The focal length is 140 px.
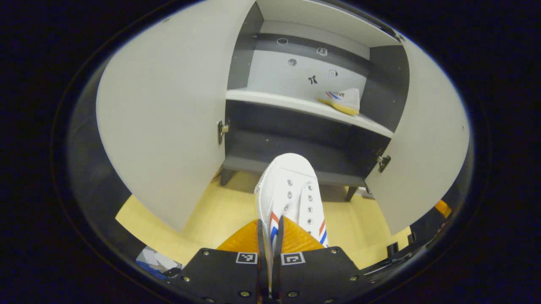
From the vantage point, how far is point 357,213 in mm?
366

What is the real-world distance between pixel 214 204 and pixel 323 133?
16.77 inches

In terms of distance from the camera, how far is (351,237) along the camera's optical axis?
0.921 feet

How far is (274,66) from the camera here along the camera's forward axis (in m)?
0.307

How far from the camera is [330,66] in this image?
0.293m

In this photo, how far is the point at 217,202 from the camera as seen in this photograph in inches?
12.50

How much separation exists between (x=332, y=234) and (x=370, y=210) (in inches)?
8.92

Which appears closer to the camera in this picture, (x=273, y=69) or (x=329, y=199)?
(x=273, y=69)

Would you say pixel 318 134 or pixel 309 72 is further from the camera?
pixel 318 134

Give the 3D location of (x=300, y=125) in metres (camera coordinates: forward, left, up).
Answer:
(0.421, -0.097, 0.104)

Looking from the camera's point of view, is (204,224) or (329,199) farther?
(329,199)

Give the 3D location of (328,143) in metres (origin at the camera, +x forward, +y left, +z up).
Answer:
(0.460, -0.211, 0.043)

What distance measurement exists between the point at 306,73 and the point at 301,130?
0.701ft

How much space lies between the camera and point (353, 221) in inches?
13.23

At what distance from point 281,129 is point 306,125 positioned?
85 mm

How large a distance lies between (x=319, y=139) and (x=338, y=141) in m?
0.081

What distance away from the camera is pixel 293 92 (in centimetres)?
36.1

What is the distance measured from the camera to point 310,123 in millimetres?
413

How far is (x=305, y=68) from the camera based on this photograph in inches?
12.16

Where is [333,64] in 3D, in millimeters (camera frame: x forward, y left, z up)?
(288, -191, 306)

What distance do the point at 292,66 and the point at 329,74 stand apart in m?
0.117
